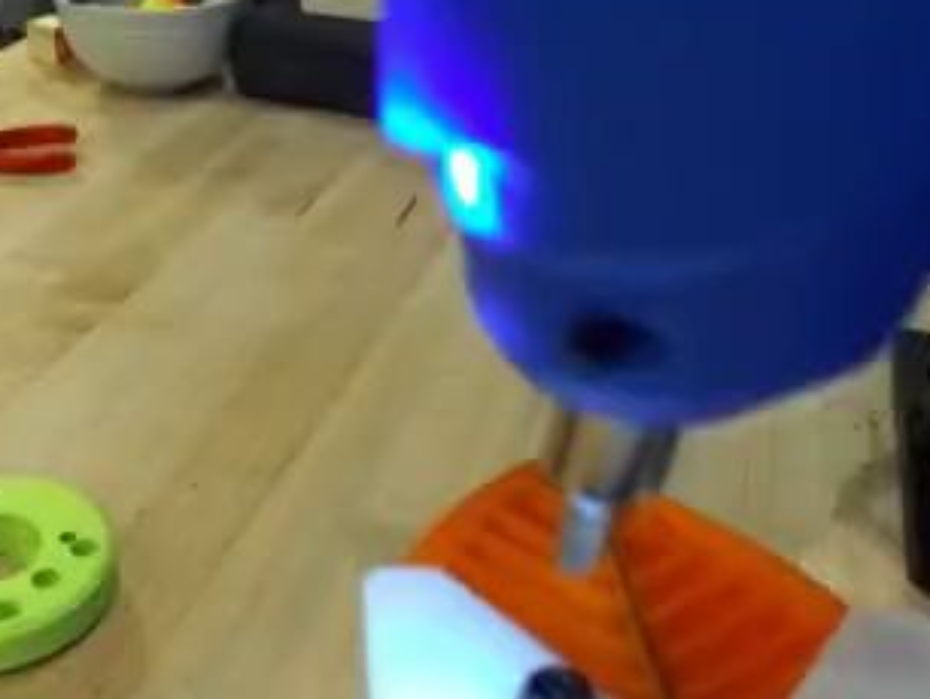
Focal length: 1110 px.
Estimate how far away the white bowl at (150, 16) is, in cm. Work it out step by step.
Actual size ~ 12.9 cm
Edges: (60, 30), (230, 24)
Size in pixels = sqrt((230 - 60)**2 + (30 - 24)**2) = 170 px
Depth = focal length * actual size / size in pixels = 1110 * 12.9 / 170 = 84.2 cm
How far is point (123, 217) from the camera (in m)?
0.672
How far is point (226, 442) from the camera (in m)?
0.484
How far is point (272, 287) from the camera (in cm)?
60.2
